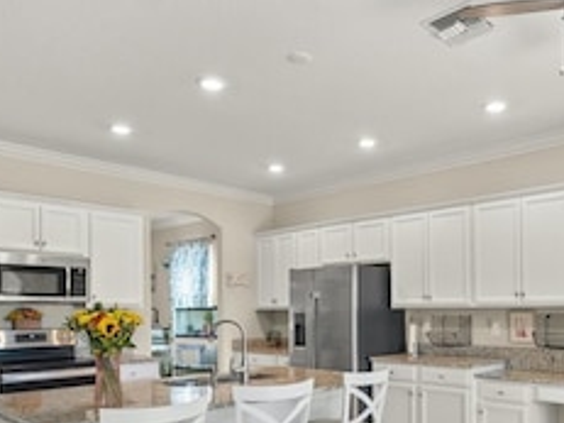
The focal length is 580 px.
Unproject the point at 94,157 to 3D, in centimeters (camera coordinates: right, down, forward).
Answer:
(-163, -41, 584)

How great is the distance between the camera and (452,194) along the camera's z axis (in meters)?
5.43

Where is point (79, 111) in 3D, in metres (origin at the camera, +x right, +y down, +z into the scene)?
(-1.34, -0.63, 4.55)

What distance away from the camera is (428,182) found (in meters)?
5.66

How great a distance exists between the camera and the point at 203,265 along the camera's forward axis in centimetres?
843

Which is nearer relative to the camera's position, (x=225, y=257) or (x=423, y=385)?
(x=423, y=385)

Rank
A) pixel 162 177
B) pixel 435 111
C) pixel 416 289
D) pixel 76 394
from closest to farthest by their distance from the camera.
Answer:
pixel 76 394
pixel 435 111
pixel 416 289
pixel 162 177

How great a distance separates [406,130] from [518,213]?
1121mm

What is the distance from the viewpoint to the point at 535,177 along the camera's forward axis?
4764 mm

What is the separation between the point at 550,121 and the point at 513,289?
1.32 meters

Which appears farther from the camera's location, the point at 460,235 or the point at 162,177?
the point at 162,177

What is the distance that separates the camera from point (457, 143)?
497 cm

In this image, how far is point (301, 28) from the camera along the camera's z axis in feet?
10.3

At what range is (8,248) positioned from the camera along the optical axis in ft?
16.8

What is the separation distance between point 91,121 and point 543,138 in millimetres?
3500

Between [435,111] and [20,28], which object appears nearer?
[20,28]

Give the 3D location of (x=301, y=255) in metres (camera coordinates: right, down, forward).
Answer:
(0.27, 0.52, 6.37)

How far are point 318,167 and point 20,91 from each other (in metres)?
2.59

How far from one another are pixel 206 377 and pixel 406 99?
2.24m

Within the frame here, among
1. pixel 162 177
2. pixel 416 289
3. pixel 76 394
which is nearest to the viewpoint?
pixel 76 394

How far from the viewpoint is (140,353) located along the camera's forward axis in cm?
588

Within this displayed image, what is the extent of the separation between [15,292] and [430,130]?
3589 millimetres

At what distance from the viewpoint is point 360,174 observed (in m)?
6.09
